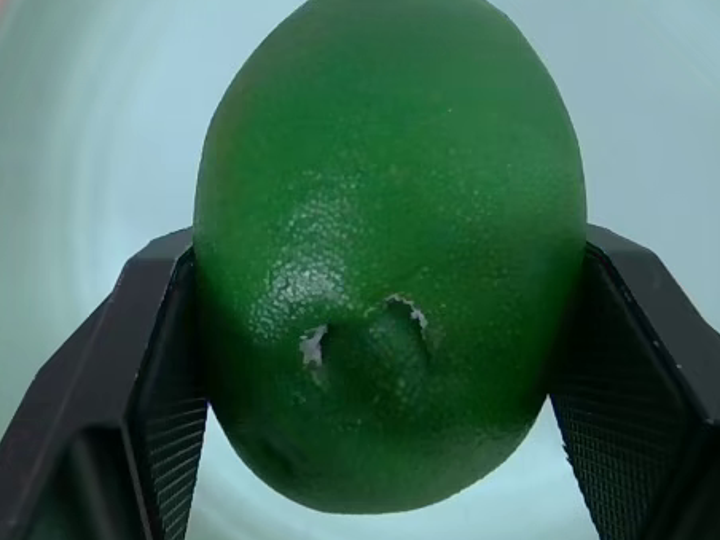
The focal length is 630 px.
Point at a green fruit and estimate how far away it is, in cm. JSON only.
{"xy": [391, 225], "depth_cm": 6.7}
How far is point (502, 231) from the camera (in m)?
0.07
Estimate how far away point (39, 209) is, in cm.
14.5
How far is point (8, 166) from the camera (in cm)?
14.2
